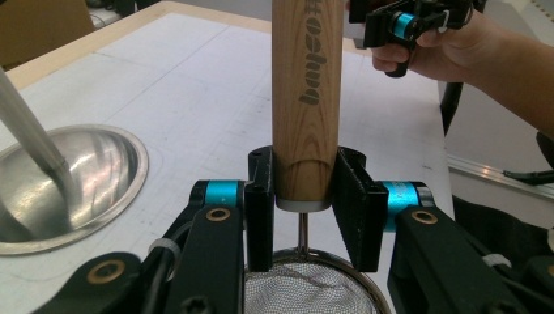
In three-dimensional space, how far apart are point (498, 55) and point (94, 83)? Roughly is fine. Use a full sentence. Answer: The real-world distance between point (498, 55) and point (94, 83) is approximately 47 centimeters.
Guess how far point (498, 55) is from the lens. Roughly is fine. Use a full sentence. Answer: Looking through the camera, point (498, 55) is about 29 centimeters away.
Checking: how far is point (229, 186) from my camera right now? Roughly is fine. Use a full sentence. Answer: Point (229, 186) is at a depth of 8 centimeters.
